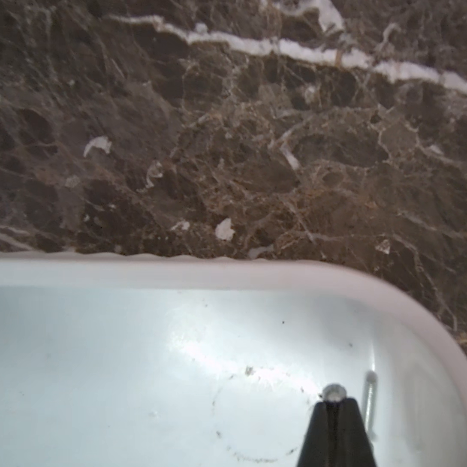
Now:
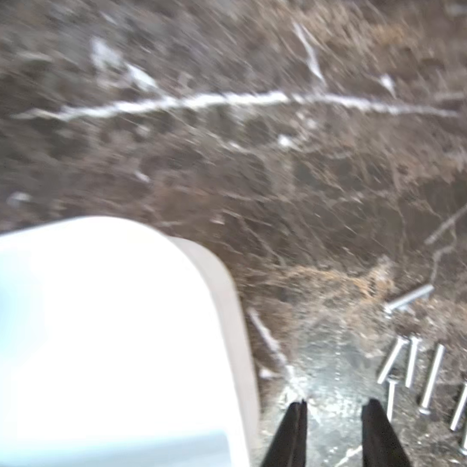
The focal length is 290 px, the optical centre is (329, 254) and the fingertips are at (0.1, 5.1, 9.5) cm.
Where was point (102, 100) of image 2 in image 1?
[258, 29]
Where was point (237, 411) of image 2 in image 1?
out of view
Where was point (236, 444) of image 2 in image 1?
out of view
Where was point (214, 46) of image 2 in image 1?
out of view
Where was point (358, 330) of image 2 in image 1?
out of view
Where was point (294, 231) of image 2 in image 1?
out of view
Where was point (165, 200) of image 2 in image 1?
[317, 203]
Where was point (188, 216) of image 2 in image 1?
[344, 233]
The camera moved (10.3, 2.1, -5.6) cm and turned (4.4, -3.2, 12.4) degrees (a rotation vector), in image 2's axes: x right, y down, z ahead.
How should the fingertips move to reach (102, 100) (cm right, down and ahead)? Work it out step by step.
In image 1: (258, 29)
Lens distortion: small
With the camera's turn undone = (258, 29) rotated by (-4.4, 3.2, -12.4) degrees = (237, 83)
Parallax in x = 237 - 102 = 135 px
Pixels from centre = 237 - 329 = -92 px
Depth = (focal length × move right - pixels from centre × move ahead) / parallax = (290 × 10.3 - (-92) × (-5.6)) / 135 = (2987 - 515.2) / 135 = 2471.8 / 135 = 18.3 cm
Right of the camera ≈ -14.4 cm
Down from the camera ≈ -9.1 cm
Offset = (right, down, depth) - fingertips = (-14.4, -9.1, 18.3) - (0.1, 5.1, 9.5) = (-14.5, -14.2, 8.8) cm
Between the fingers? no
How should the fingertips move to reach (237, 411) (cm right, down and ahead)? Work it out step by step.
In image 1: out of view, so can't triangulate
Estimated depth ≈ 12.4 cm
Right of the camera ≈ -3.9 cm
Down from the camera ≈ 6.3 cm
Offset = (right, down, depth) - fingertips = (-3.9, 6.3, 12.4) - (0.1, 5.1, 9.5) = (-4.0, 1.2, 2.9) cm
Between the fingers? no
